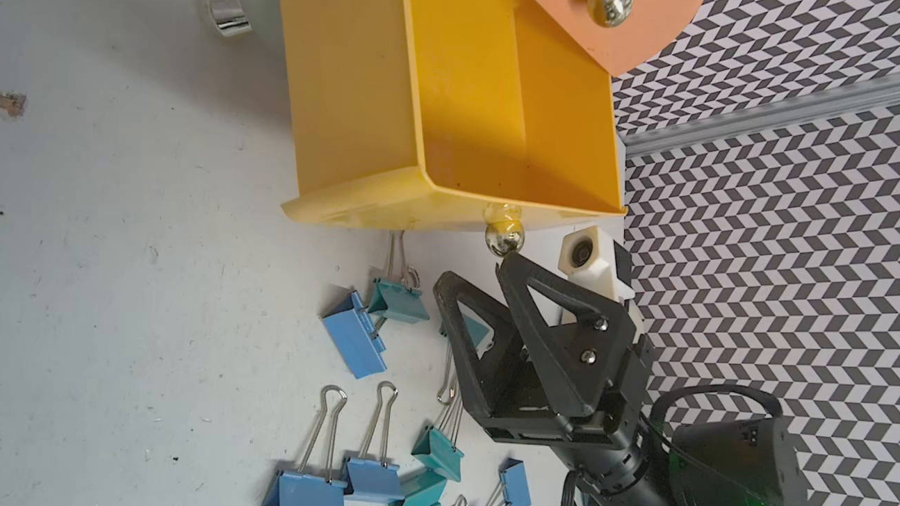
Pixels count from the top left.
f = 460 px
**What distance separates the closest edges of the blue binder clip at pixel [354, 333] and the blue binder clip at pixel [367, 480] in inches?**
Approx. 1.2 inches

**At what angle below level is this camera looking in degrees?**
Approx. 38 deg

